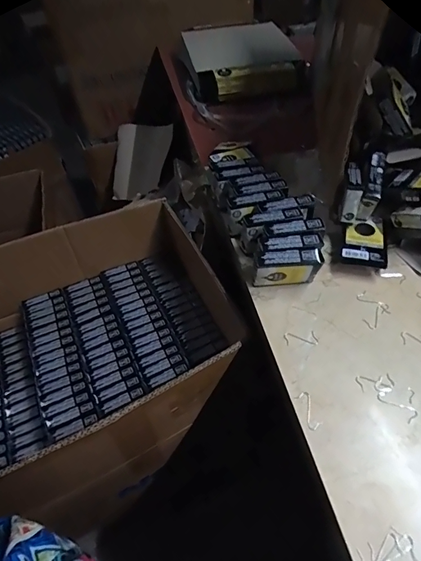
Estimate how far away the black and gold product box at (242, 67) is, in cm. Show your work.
Endpoints: (186, 67), (299, 51)
Physical span ≈ 25.5 cm
Span in the image = √((299 − 186)² + (67 − 51)²) = 114 px
Focal length ≈ 370 px
Depth = focal length × physical span / span in the image = 370 × 25.5 / 114 = 82.8 cm
